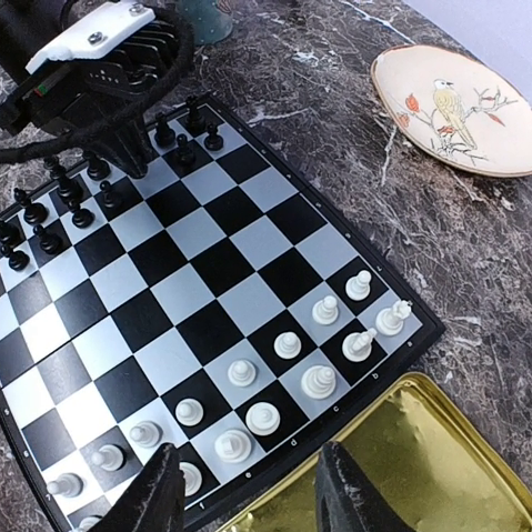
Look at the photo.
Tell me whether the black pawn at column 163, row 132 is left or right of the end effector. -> Left.
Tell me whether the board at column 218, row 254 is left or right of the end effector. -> Left.
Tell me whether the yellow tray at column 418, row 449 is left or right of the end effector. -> Right.
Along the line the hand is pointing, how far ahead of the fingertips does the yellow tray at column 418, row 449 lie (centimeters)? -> 7.5 cm.
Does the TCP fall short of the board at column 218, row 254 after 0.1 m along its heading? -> Yes.
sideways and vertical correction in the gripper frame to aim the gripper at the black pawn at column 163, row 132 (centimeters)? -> Left by 7.1 cm, then up by 6.0 cm.
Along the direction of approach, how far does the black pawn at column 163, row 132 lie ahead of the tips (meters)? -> 0.253 m.
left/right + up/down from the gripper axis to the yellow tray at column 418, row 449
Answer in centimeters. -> Right by 10.7 cm, then down by 10.6 cm.
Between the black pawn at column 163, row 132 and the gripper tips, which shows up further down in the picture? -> The gripper tips.
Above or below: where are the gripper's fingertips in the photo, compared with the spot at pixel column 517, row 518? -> Above.
